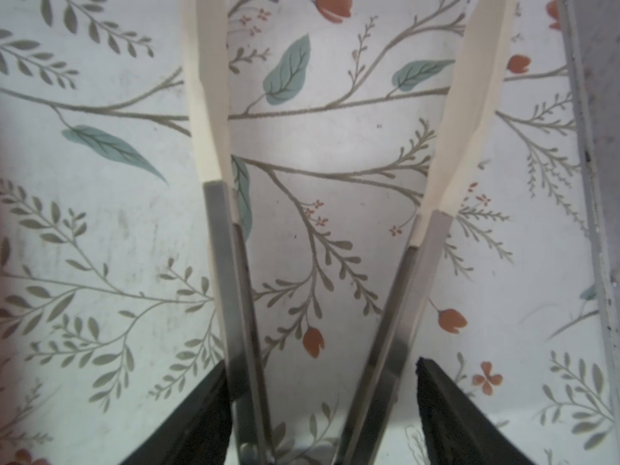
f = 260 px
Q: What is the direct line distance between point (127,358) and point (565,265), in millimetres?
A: 182
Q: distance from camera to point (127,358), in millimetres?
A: 102
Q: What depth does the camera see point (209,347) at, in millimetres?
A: 103
